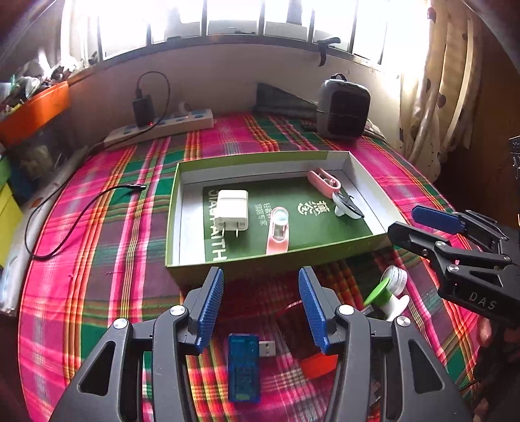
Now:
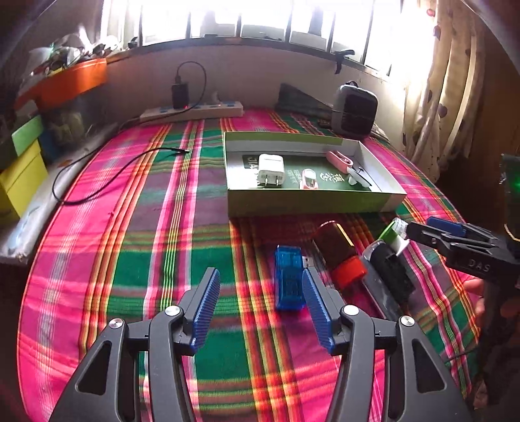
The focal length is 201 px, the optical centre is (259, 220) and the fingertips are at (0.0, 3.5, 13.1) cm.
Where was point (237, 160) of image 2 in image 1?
[195, 196]
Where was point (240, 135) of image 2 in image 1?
[200, 164]
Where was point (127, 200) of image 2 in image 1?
[83, 259]
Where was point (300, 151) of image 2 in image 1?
[275, 173]
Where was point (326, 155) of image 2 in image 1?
[307, 174]
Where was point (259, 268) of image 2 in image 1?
[213, 354]
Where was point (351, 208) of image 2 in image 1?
[334, 258]
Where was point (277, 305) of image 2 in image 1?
[229, 399]
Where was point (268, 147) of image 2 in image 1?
[235, 173]
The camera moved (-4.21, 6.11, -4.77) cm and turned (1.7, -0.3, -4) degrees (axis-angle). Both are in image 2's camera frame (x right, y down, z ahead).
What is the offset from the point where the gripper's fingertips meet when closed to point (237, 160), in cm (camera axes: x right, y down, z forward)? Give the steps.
Match in image 1: (195, 196)
Lens distortion: small
With the camera's turn undone = (195, 196) rotated by (-1.7, 0.3, 4) degrees = (198, 198)
Shift in x = 198 - 237 = -39 px
Pixels from centre = 198 - 259 = -61 px
Depth = (focal length * move right - pixels from centre * move ahead) / shift = (201 * (-4.21) - (-61) * (-4.77)) / (-39) = (-846.21 - 290.97) / (-39) = -1137.18 / (-39) = 29.2 cm
Right of the camera: about -3.4 cm
Down from the camera: about -9.1 cm
Offset = (right, down, depth) - fingertips = (-3.4, -9.1, 29.2) - (0.0, 3.5, 13.1) = (-3.4, -12.6, 16.1) cm
Between the fingers? no
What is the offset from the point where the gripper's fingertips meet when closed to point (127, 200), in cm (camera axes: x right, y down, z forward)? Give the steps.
Match in image 1: (83, 259)
Lens distortion: too large to triangulate
Depth: about 21.1 cm
Right of the camera: about -16.6 cm
Down from the camera: about -2.5 cm
Offset = (right, down, depth) - fingertips = (-16.6, -2.5, 21.1) - (0.0, 3.5, 13.1) = (-16.6, -6.0, 8.0) cm
Between the fingers? no
